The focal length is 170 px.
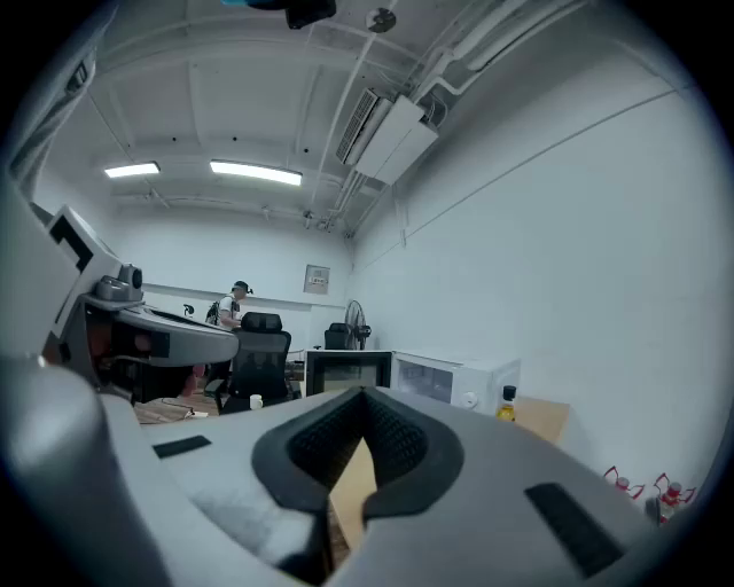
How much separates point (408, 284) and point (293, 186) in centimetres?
238.9

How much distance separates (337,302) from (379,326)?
1279mm

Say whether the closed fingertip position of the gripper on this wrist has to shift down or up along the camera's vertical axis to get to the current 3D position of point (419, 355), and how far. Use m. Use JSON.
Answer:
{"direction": "down", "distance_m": 0.152}

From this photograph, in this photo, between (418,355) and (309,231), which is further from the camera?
(309,231)

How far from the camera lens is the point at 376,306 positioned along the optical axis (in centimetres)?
225.8

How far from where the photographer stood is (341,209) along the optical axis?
274.1 cm

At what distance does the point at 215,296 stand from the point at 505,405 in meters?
3.476

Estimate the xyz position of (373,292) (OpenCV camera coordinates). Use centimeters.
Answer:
(8.1, -5.9, 239.9)

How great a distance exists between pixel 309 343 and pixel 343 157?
2.775 meters

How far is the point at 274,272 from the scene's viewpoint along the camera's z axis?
2786mm

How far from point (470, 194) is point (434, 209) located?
0.406m

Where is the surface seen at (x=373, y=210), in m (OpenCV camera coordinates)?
(0.098, -1.459, 2.728)

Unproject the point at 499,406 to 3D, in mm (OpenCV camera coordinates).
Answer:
(351, 291, 350)

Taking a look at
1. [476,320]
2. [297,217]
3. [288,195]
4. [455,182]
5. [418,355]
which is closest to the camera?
[418,355]

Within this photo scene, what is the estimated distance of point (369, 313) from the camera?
94.33 inches

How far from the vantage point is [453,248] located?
1.260 m

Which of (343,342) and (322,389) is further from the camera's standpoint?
(343,342)

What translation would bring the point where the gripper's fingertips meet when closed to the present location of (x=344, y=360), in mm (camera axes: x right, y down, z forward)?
(-79, 186, 523)

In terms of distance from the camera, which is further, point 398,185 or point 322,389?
point 398,185

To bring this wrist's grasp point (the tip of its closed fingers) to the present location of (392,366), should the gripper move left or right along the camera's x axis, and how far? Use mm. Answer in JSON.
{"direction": "right", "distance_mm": 112}

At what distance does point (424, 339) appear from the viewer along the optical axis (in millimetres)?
1420

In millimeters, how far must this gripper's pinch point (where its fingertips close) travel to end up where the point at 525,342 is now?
1059

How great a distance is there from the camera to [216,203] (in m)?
2.273

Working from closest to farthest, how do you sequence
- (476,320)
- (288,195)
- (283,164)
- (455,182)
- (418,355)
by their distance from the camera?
(418,355) → (476,320) → (455,182) → (283,164) → (288,195)

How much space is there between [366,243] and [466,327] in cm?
218.6

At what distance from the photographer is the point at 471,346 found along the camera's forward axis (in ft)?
3.335

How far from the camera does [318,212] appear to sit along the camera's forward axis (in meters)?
2.909
